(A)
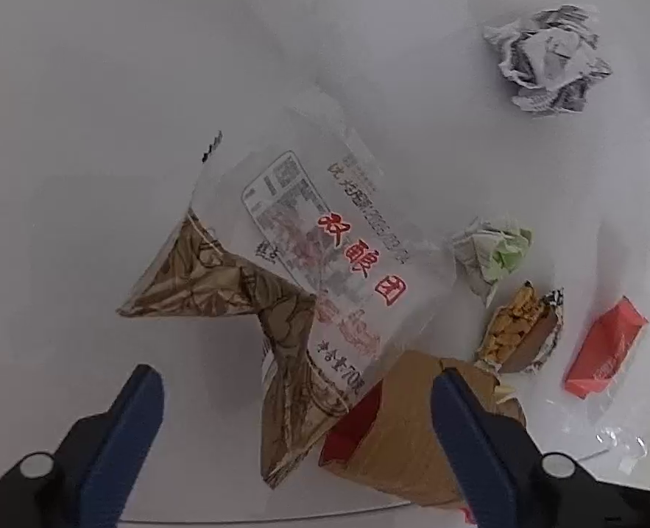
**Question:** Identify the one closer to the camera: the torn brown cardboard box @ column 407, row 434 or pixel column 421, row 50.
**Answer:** torn brown cardboard box @ column 407, row 434

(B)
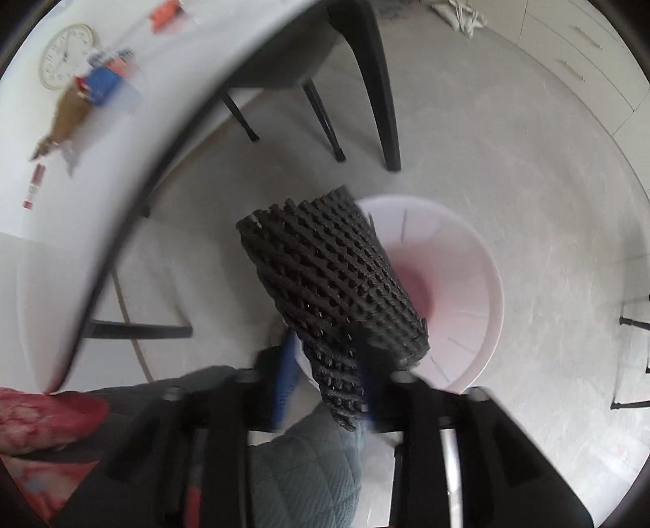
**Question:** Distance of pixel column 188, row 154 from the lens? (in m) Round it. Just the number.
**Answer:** 1.08

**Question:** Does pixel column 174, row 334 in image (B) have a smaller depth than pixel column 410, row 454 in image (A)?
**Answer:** no

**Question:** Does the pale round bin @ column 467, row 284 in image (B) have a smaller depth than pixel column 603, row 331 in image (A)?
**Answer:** no

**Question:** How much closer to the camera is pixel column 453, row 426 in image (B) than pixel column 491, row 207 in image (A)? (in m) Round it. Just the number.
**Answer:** 0.15

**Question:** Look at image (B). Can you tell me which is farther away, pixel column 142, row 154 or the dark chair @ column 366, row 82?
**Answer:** dark chair @ column 366, row 82

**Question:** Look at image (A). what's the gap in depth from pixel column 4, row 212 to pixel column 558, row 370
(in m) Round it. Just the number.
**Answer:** 0.14

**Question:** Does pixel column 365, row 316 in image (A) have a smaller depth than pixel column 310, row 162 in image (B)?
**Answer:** yes

